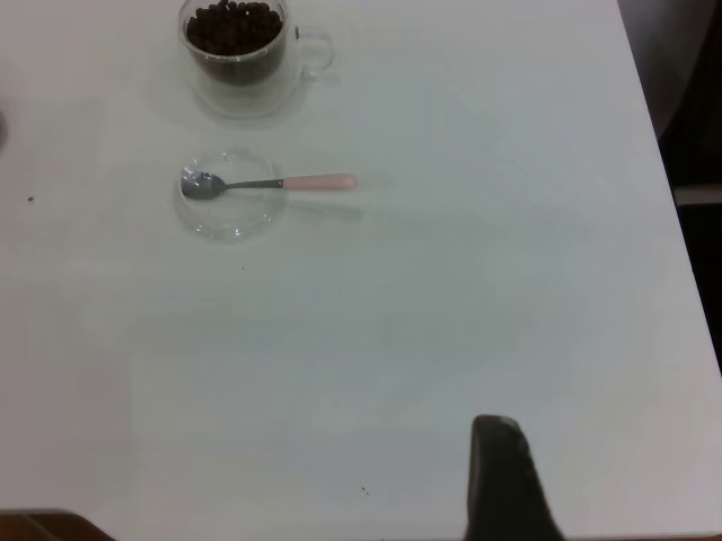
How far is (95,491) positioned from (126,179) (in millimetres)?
248

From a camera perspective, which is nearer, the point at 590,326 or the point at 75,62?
the point at 590,326

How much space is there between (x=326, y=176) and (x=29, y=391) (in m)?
0.272

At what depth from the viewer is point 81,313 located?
50.7 centimetres

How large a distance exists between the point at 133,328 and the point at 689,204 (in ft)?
2.144

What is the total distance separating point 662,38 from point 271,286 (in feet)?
2.178

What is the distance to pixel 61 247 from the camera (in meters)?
0.533

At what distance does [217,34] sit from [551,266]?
322 millimetres

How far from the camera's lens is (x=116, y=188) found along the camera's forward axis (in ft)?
1.833

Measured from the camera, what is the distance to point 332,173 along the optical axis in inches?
22.28

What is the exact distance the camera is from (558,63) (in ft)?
2.030

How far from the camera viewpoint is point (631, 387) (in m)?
0.479

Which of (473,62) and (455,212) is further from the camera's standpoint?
(473,62)

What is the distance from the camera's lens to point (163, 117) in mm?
593

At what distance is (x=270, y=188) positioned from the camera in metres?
0.558

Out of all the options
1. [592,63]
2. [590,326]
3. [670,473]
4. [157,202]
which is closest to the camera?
[670,473]

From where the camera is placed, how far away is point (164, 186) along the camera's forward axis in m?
0.560

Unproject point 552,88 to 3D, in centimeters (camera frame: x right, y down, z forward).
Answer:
(17.3, -16.5, 60.5)

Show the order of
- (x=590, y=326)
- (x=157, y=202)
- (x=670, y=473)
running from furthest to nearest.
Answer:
1. (x=157, y=202)
2. (x=590, y=326)
3. (x=670, y=473)

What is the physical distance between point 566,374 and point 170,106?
39.3cm

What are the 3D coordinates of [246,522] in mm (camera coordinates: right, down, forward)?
(-69, 157, 439)

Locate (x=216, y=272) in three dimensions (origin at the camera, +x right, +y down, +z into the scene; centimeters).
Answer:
(-10.6, -0.3, 52.3)

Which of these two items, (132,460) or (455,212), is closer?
(132,460)
